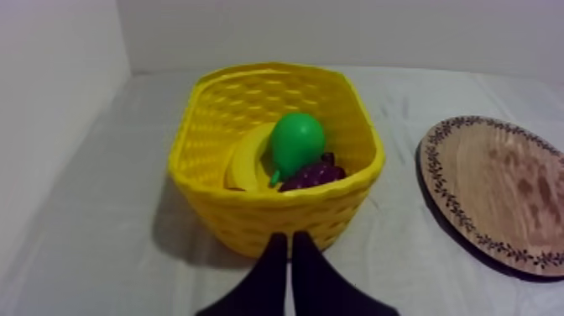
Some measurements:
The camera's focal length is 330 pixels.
Along the viewing direction, how far away is the yellow basket @ (251, 214)? Report lengths in cm. Answer: 23.4
What's the spatial distance between the banana @ (247, 158) and the yellow basket @ (251, 214)? Report lengths in cm. Answer: 15.9
please estimate depth for the green pear @ (296, 141)
Report lengths in cm. Answer: 36.2
Give me the difference in range between the banana @ (247, 158) and the surface at (124, 231), the first being farther. Report lengths in cm. Answer: 5.8
How far is it from the surface at (297, 125) over to the surface at (454, 30)? Report lengths in cm. Answer: 47.1
